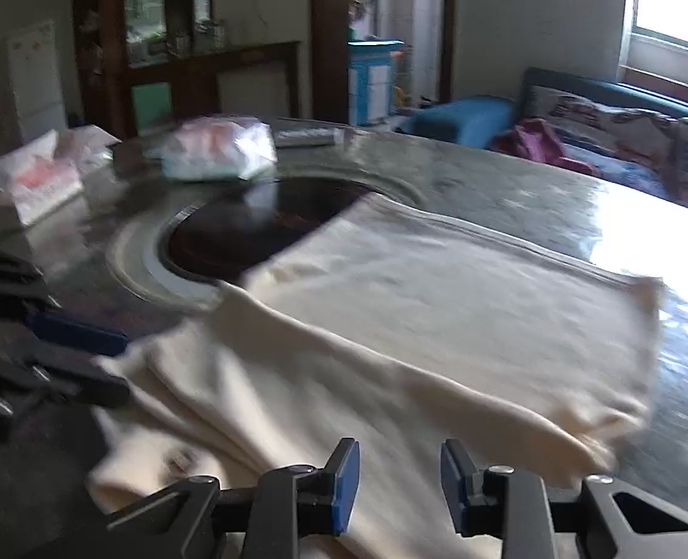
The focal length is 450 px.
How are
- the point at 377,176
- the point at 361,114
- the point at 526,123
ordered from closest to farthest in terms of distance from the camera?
the point at 377,176 → the point at 526,123 → the point at 361,114

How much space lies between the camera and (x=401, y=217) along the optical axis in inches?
16.36

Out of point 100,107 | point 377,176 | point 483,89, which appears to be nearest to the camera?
point 377,176

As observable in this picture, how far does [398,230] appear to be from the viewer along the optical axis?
1.297 feet

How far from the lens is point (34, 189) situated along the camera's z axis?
0.503 m

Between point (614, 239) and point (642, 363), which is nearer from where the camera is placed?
point (642, 363)

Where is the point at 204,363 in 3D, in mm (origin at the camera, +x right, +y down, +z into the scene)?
(-75, 43, 229)

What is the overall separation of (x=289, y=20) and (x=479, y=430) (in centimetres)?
276.5

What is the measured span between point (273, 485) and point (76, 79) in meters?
5.413

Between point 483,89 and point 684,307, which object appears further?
point 483,89

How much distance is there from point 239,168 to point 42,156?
0.322 metres

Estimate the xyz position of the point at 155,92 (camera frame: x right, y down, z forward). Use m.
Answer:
(-1.737, -1.722, 3.604)

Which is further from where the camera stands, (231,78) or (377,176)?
(231,78)

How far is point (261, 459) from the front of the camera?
0.175 meters

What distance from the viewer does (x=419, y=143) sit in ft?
2.136

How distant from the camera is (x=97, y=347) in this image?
219 mm

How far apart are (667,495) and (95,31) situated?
516.8 cm

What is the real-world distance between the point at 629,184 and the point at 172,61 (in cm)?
247.0

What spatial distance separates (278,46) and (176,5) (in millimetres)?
1428

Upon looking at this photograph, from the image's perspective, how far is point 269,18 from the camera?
244.3cm

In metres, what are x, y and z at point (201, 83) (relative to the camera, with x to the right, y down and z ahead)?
(-0.953, -1.292, 2.650)

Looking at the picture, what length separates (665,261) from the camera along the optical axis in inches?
13.70

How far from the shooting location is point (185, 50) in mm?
2433
